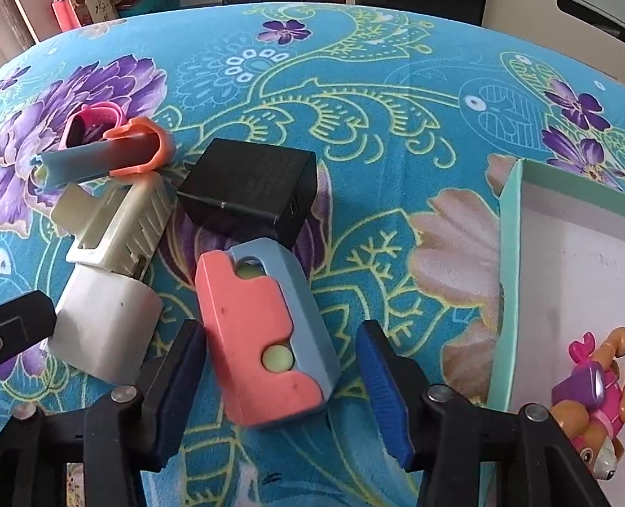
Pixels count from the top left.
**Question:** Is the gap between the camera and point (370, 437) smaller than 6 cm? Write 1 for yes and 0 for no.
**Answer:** 0

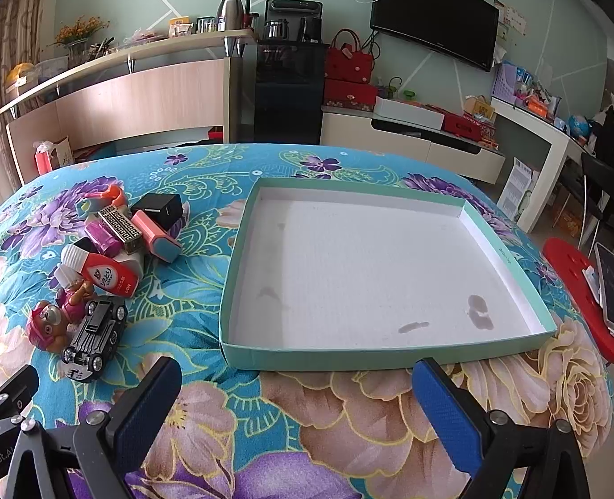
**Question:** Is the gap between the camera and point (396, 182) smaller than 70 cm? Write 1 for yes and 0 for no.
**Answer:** 1

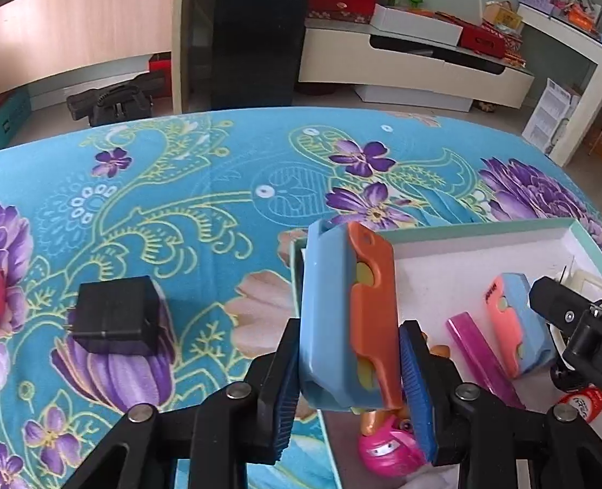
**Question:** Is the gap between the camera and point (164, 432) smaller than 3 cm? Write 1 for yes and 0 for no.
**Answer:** 0

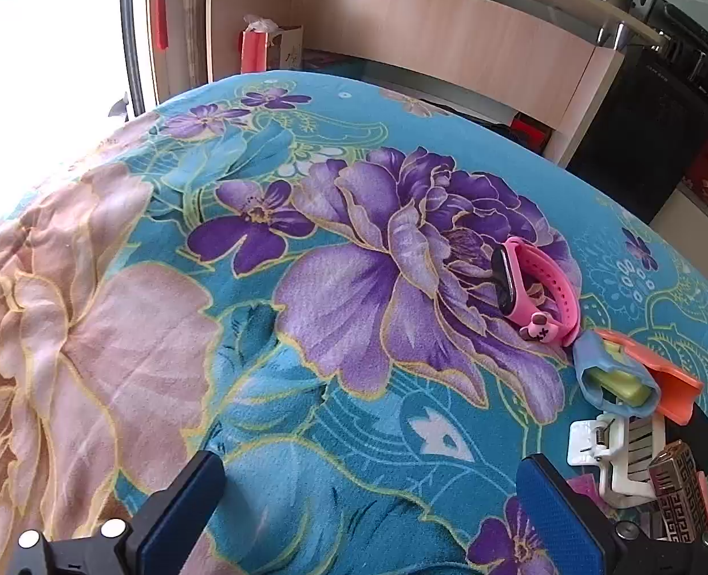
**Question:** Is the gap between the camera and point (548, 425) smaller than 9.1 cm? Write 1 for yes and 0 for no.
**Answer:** 0

